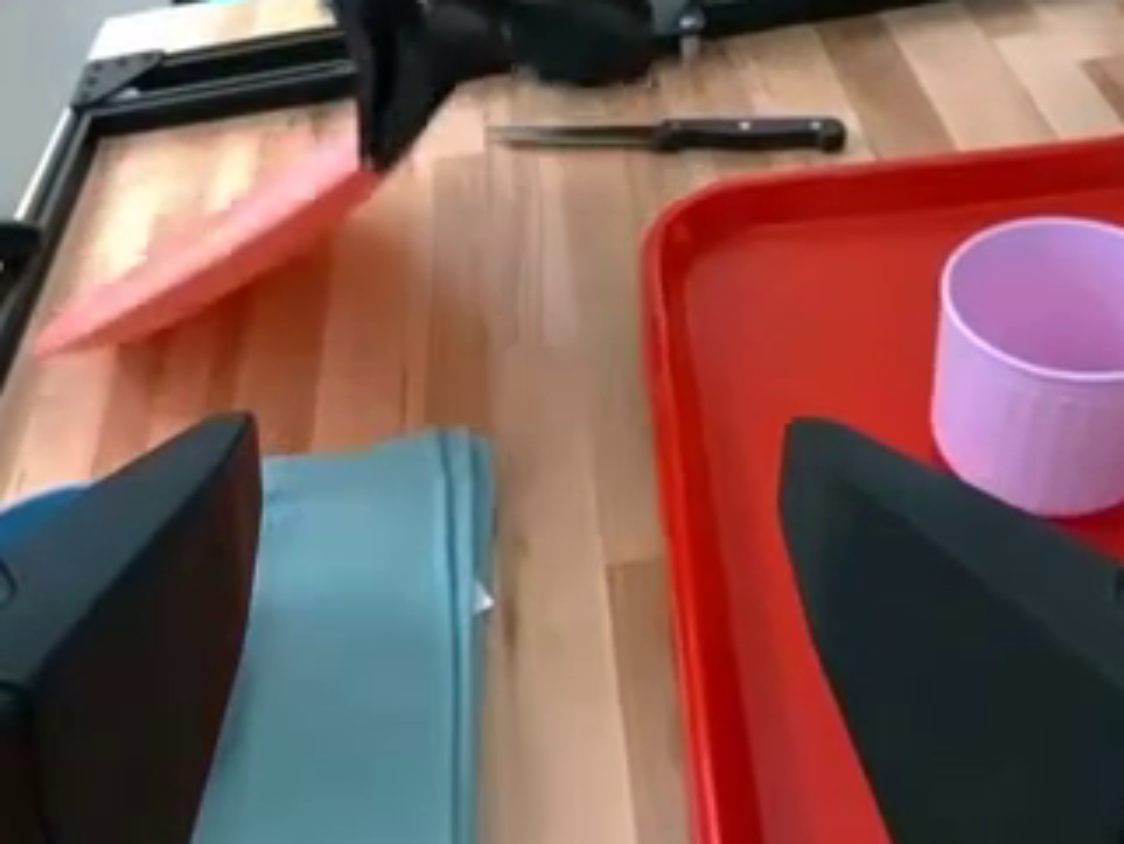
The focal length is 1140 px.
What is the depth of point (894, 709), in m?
0.087
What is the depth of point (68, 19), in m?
3.024
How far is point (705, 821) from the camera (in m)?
0.382
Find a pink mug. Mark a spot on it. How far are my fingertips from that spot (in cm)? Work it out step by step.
Where the fingertips would meet: at (540, 478), depth ≈ 11.0 cm
Pink mug: at (1076, 309), depth ≈ 48.0 cm
Ahead = object depth - fingertip depth = 48.0 - 11.0 = 37.0 cm
Right of the fingertips ≈ 26.3 cm
Down from the fingertips ≈ -0.6 cm
Distance = √(ahead² + right² + down²) = √(37.0² + 26.3² + (-0.6)²) = 45.4 cm
